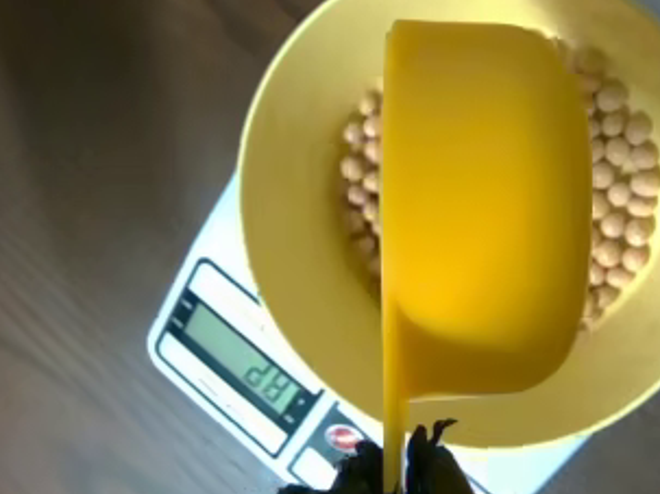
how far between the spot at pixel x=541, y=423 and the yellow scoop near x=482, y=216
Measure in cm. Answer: 9.2 cm
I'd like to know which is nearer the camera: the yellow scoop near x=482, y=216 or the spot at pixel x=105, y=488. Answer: the yellow scoop near x=482, y=216
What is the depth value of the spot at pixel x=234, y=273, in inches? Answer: 10.4 in
